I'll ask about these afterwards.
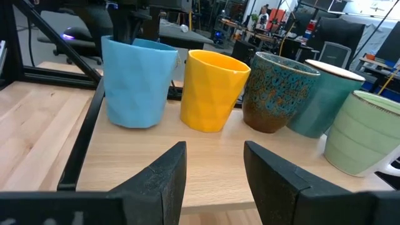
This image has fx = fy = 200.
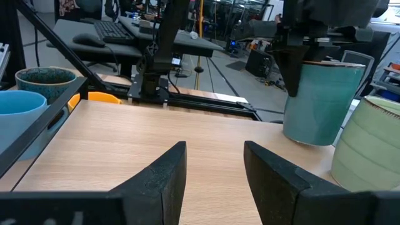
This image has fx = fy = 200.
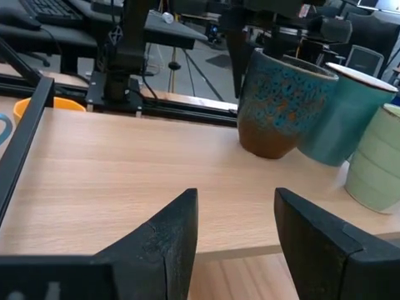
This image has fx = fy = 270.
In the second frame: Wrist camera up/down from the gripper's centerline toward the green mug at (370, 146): down
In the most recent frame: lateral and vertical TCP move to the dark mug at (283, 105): right: 63 mm; up: 0 mm
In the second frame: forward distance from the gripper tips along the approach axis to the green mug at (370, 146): 88 mm
